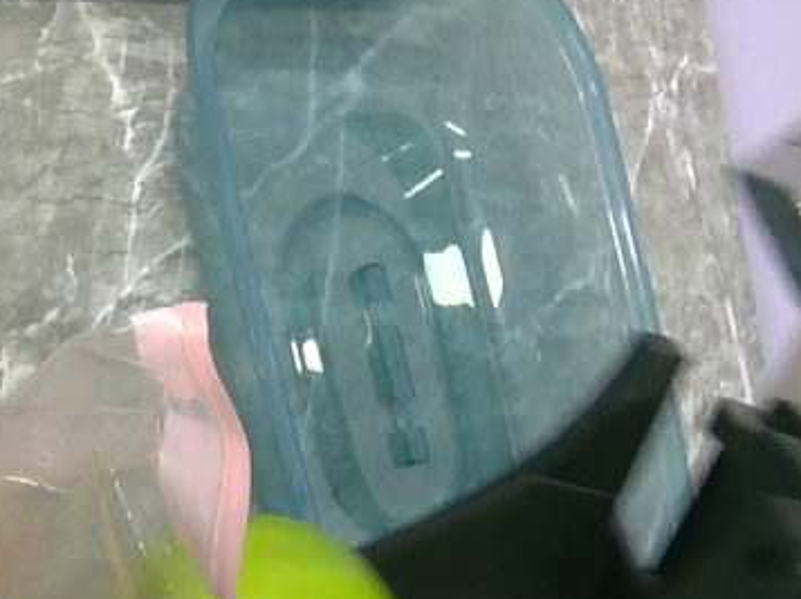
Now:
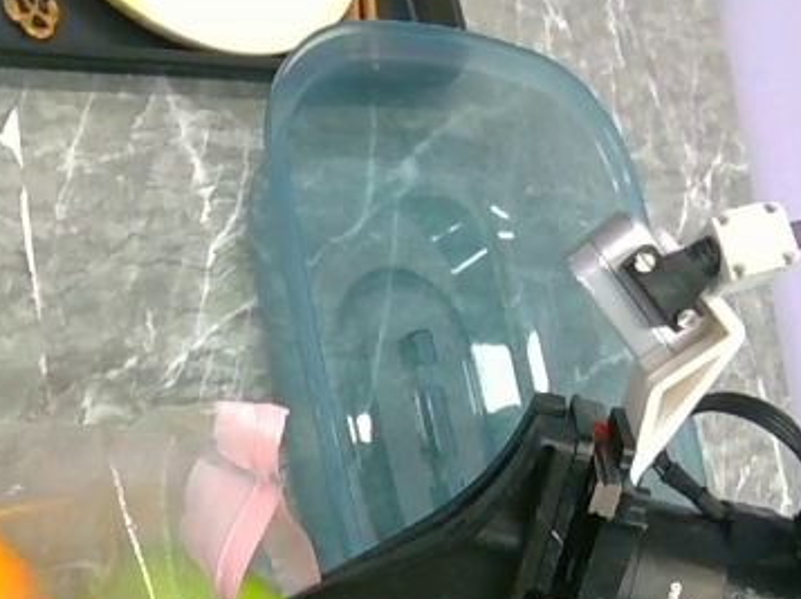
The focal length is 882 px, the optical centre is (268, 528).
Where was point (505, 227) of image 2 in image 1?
[462, 144]
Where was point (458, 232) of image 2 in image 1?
[411, 151]
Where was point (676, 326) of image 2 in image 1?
moved
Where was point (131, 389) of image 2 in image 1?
[53, 345]
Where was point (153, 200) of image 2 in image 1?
[67, 127]
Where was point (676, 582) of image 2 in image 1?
moved
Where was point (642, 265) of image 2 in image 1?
moved
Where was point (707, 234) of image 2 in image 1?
moved
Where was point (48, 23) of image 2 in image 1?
out of view
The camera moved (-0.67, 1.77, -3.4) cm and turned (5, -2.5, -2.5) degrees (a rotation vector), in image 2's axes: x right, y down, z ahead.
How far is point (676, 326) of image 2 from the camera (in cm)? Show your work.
Match in image 1: it moved, so can't triangulate
Depth ≈ 23.3 cm
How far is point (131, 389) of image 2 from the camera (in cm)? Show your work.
Match in image 1: (53, 345)
Lens distortion: small
With the camera's turn undone = (53, 345) rotated by (-5, 2.5, 2.5) degrees = (102, 417)
Parallax in x = 102 − 131 = -29 px
Pixels from centre = 102 − 268 = -166 px
Depth = (focal length × move right − pixels from centre × move ahead) / parallax = (882 × (-0.67) − (-166) × (-3.4)) / (-29) = (-590.94 − 564.4) / (-29) = -1155.34 / (-29) = 39.8 cm
